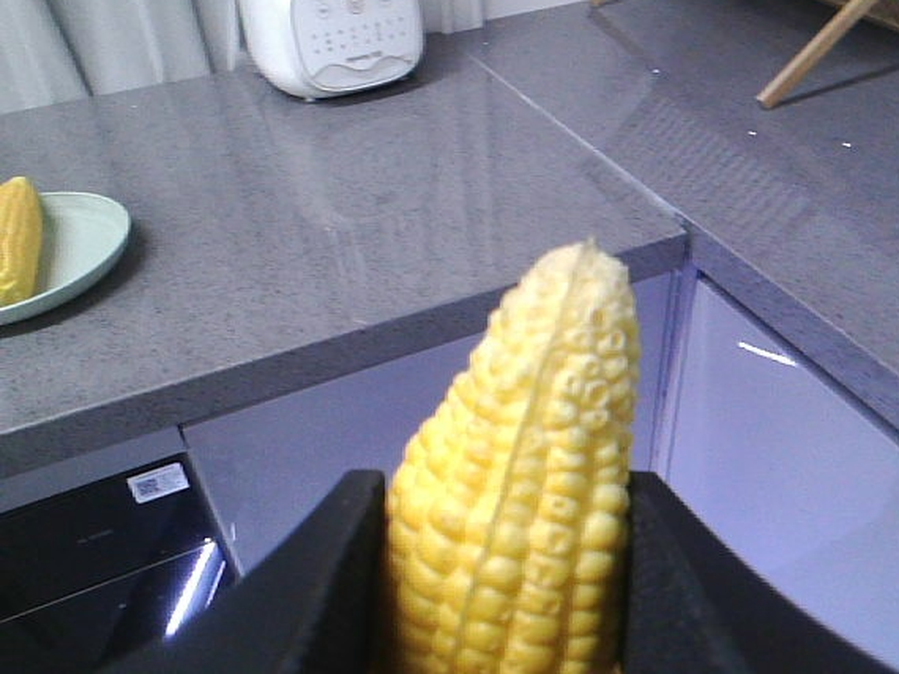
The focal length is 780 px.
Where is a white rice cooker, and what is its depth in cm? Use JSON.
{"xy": [339, 35], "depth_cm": 91.6}
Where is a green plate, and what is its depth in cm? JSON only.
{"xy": [79, 232], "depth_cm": 71.4}
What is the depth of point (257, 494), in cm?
69.9
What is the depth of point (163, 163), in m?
0.856
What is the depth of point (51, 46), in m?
0.924
